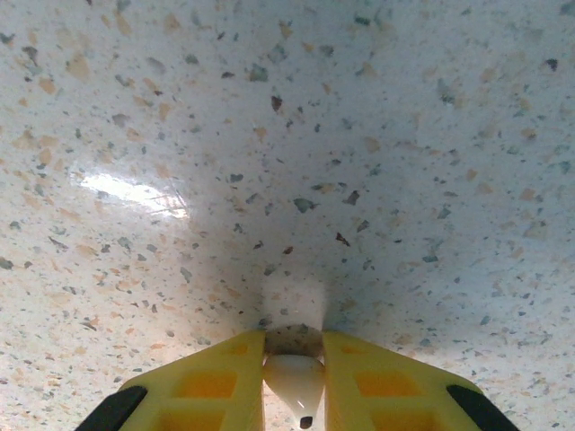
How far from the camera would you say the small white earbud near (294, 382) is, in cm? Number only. 8.8
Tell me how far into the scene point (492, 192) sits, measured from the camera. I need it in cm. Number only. 7.1
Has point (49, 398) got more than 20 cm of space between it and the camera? No
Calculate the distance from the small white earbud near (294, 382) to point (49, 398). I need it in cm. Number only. 7.8
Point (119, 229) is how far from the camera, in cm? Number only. 7.6
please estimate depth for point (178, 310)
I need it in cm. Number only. 8.7
